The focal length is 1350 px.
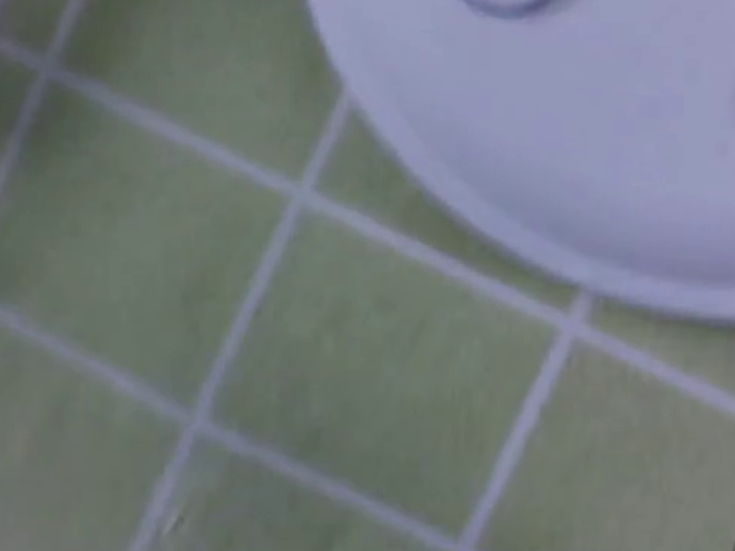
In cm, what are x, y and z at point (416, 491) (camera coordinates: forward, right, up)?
(21.8, 0.8, -3.5)

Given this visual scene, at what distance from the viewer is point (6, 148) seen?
0.221 m

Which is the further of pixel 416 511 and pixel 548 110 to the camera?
pixel 416 511

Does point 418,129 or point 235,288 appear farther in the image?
point 235,288

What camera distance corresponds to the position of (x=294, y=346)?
0.717 ft

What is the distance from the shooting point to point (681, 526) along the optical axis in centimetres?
21.5

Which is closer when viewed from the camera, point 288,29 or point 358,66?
point 358,66

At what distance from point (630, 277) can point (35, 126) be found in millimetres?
100

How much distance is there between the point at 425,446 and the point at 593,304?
0.035 m

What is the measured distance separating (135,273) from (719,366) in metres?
0.094

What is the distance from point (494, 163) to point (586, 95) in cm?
1.5

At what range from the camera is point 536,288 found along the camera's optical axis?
0.707ft

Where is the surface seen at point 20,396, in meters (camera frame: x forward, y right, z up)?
(0.222, -0.057, -0.020)

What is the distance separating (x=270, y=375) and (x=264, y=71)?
49 mm

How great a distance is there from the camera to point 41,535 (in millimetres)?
222

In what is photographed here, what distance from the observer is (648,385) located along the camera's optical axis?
215 millimetres

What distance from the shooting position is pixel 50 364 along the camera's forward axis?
22.1 cm

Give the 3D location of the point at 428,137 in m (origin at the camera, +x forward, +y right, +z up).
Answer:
(0.189, 0.009, 0.019)

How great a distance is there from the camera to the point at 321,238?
21.8 cm

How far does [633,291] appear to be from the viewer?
18.8 centimetres

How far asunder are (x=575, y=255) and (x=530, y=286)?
0.028m
